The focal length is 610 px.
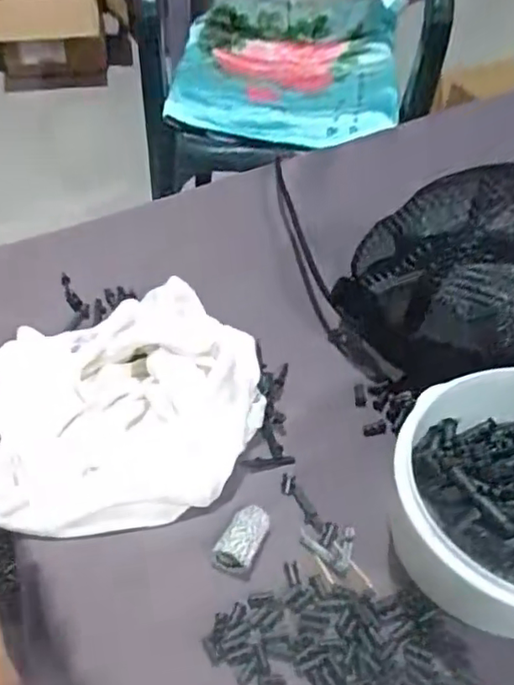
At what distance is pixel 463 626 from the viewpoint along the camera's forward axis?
0.348m

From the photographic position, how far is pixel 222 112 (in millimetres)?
1116

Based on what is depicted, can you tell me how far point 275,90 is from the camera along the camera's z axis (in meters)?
1.145

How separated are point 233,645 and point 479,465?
7.14 inches

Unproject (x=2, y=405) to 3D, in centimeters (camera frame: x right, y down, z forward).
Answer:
(-18.9, 5.1, 43.7)

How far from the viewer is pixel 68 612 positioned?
1.160 feet

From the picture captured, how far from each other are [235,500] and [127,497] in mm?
74

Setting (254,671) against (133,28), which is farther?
(133,28)

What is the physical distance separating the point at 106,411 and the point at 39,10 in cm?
172.4

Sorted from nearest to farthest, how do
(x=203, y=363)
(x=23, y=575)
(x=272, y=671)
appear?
(x=272, y=671) → (x=23, y=575) → (x=203, y=363)

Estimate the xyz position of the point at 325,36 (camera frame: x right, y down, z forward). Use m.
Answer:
(0.103, -0.477, 1.206)

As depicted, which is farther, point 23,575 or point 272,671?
point 23,575

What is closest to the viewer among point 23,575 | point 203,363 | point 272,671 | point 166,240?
point 272,671

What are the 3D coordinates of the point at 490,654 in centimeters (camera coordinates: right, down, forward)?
(13.9, 18.7, 33.7)

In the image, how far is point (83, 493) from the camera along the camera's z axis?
15.27 inches

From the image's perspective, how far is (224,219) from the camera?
0.614 meters

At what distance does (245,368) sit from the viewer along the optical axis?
433 mm

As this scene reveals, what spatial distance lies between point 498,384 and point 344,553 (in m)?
0.143

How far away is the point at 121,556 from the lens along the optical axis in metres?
0.375

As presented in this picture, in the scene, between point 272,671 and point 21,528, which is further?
point 21,528

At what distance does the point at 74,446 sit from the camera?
0.400m

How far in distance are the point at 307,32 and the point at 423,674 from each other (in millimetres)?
1097

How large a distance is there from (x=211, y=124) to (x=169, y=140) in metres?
0.074
